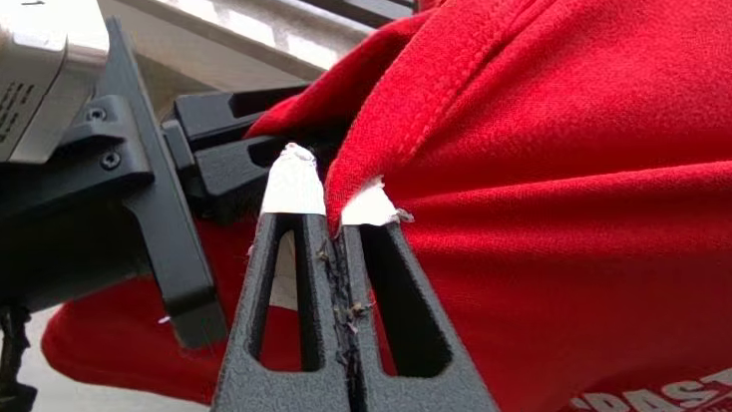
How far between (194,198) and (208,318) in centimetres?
4.2

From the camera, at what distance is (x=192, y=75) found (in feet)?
3.974

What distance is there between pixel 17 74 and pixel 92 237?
7.6 centimetres

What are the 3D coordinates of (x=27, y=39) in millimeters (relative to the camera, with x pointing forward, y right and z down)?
(115, -65, -32)

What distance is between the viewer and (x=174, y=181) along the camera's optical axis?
185 millimetres

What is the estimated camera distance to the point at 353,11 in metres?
0.959

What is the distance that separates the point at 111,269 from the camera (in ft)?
0.634

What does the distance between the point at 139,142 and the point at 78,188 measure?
0.023 metres

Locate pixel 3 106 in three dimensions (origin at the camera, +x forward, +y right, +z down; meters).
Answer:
(0.125, -0.076, -0.021)

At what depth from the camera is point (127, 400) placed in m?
1.002

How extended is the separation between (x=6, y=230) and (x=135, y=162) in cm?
4.1

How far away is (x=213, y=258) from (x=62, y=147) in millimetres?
67

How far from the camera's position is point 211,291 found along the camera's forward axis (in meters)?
0.176

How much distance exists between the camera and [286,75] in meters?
1.024

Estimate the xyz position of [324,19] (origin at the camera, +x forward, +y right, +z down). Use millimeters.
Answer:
(1017, -67, -294)

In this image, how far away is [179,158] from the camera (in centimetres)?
20.1

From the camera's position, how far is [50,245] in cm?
18.0
